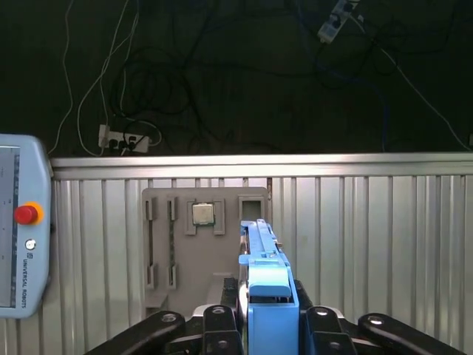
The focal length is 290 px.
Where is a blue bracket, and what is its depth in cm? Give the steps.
Location: (273, 302)
Endpoints: (248, 290), (294, 285)
Apparent size = √((294 - 248)² + (290 - 285)²) = 46 px
Real size ≈ 2.0 cm
Distance from the camera = focal length · real size / apparent size = 290 · 2.0 / 46 = 12.6 cm
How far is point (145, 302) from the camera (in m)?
0.456
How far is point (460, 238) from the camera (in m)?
0.484
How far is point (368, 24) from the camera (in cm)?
127.4
